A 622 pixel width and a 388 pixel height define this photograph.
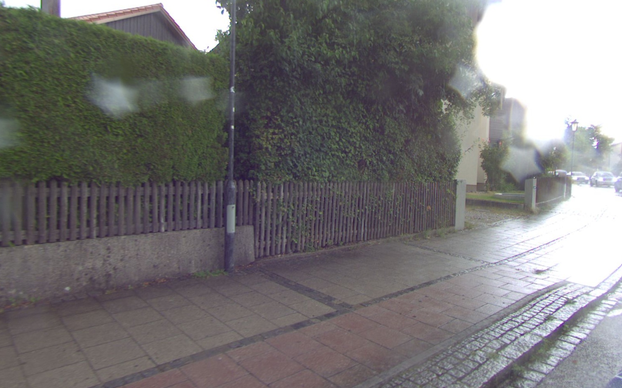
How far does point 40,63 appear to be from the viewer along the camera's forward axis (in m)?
3.62

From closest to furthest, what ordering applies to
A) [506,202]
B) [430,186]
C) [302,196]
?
[302,196], [430,186], [506,202]

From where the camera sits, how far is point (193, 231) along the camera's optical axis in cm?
485

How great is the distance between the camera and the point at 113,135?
13.5ft

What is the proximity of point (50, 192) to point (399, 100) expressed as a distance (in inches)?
221

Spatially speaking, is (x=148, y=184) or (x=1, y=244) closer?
(x=1, y=244)

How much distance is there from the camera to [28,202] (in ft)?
12.3

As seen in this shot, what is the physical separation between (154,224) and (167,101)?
134 cm

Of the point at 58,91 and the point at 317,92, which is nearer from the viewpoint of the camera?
the point at 58,91

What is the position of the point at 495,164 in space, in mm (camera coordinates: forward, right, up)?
(20219, 9056, 1430)

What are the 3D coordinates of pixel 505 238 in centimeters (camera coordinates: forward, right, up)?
(860, 401, -89)

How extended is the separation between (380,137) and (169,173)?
13.1 feet

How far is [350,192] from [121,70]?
3.88 m

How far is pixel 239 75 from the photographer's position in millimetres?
5473

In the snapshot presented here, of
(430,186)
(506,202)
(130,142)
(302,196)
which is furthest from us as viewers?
(506,202)

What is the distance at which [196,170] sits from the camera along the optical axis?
4.85m

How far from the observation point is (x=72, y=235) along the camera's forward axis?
158 inches

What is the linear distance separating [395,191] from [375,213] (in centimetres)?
65

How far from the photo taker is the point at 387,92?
7.02 m

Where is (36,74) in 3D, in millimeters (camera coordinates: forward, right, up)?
(3612, -2502, 1050)

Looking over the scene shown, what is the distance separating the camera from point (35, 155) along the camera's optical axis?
144 inches

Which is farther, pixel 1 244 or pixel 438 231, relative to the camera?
pixel 438 231

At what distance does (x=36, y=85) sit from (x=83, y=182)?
0.97 metres
